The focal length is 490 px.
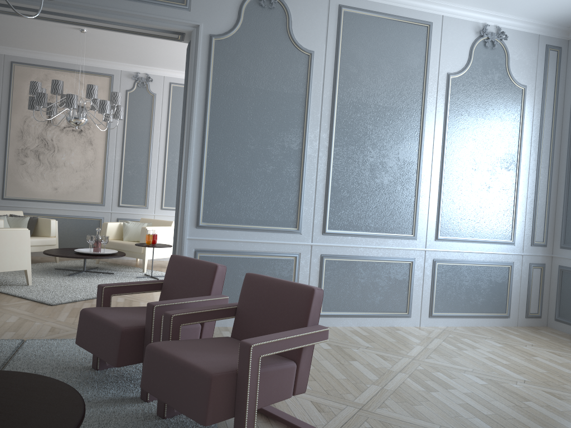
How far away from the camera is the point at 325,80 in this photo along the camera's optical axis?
12.9 feet

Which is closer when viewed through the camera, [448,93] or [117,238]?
[448,93]

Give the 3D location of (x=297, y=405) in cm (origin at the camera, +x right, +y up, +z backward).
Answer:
(6, -97, -239)

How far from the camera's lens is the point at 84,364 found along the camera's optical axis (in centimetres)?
271

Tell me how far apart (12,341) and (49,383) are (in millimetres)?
1410

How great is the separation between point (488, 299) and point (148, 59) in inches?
199

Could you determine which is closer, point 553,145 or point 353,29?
point 353,29

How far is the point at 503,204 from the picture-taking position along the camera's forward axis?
4.42m

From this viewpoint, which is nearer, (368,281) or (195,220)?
(195,220)

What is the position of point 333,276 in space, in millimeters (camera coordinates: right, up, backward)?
(385, -572, -3992)

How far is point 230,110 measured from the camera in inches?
147

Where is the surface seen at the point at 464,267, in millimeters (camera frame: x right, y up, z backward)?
(1564, -542, -4327)

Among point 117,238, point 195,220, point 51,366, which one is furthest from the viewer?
point 117,238

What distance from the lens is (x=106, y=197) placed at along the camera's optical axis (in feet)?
22.8

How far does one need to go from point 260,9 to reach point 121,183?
4020mm

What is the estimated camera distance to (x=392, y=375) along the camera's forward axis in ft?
9.59

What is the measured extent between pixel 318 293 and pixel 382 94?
243cm

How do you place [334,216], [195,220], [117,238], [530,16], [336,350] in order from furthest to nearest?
[117,238]
[530,16]
[334,216]
[195,220]
[336,350]

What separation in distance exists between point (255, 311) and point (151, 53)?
4.93m

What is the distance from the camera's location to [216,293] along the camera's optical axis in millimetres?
2607

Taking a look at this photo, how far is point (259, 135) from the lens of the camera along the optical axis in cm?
379

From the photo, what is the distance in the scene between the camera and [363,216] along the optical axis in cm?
405

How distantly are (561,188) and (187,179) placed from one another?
3373 millimetres
